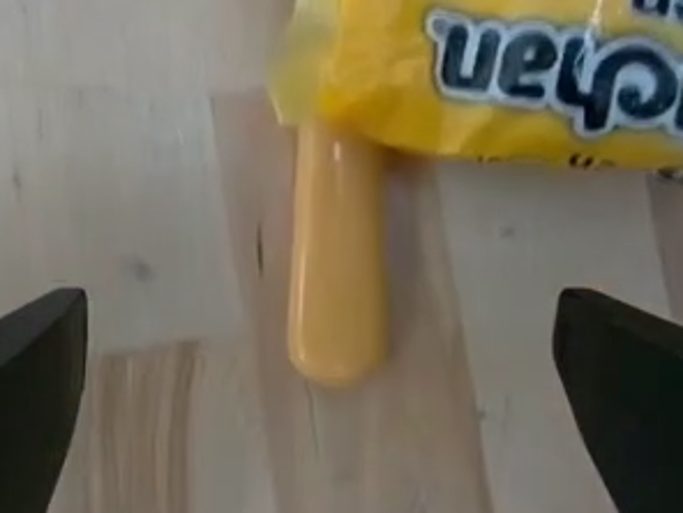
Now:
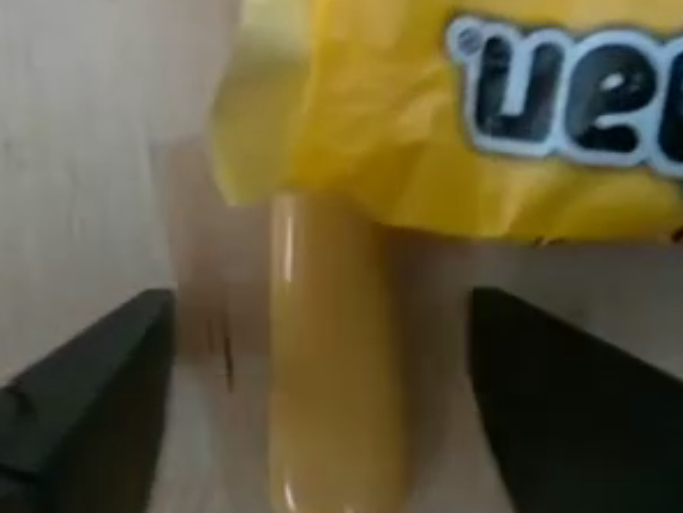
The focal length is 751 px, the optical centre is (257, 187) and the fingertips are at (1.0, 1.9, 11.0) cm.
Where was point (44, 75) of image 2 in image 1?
[135, 41]
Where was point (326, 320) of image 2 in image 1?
[336, 206]
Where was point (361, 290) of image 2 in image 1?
[359, 196]
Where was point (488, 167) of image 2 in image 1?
[448, 106]
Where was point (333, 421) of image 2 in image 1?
[334, 291]
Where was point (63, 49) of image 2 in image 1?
[150, 22]
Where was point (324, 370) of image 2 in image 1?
[331, 245]
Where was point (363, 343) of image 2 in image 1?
[359, 234]
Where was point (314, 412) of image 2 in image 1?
[322, 277]
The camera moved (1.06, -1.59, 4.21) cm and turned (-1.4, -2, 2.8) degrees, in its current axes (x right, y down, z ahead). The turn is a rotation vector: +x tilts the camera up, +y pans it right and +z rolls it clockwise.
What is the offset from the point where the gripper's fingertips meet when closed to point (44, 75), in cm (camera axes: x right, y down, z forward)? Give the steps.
Same point in image 1: (135, 41)
Lens distortion: small
Corrected for the turn = (135, 41) rotated by (1.4, 2, -2.8) degrees = (154, 28)
Shift in x = 154 - 44 = 110 px
Pixels from centre = 154 - 257 = -103 px
Depth = (focal length * move right - pixels from centre * move ahead) / shift = (751 * 1.06 - (-103) * 4.21) / 110 = (796.06 - (-433.63)) / 110 = 1229.69 / 110 = 11.2 cm
Right of the camera = (x - centre x) * depth / focal length = (44 - 257) * 11.2 / 751 = -3.2 cm
Down from the camera = (y - centre y) * depth / focal length = (75 - 187) * 11.2 / 751 = -1.7 cm
Offset = (right, down, depth) - fingertips = (-3.2, -1.7, 11.2) - (1.0, 1.9, 11.0) = (-4.2, -3.6, 0.2) cm
Would closing now pinch that exact spot? no
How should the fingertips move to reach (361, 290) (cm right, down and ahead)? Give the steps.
Same point in image 1: (359, 196)
Lens distortion: small
Corrected for the turn = (359, 196) rotated by (1.4, 2, -2.8) degrees = (386, 172)
Shift in y = 172 - 290 = -118 px
Pixels from centre = 172 - 187 = -15 px
Depth = (focal length * move down - pixels from centre * move ahead) / shift = (751 * (-1.59) - (-15) * 4.21) / (-118) = (-1194.09 - (-63.15)) / (-118) = -1130.94 / (-118) = 9.6 cm
Right of the camera = (x - centre x) * depth / focal length = (361 - 257) * 9.6 / 751 = 1.3 cm
Down from the camera = (y - centre y) * depth / focal length = (290 - 187) * 9.6 / 751 = 1.3 cm
Offset = (right, down, depth) - fingertips = (1.3, 1.3, 9.6) - (1.0, 1.9, 11.0) = (0.3, -0.6, -1.4) cm
Would closing now pinch that exact spot? maybe
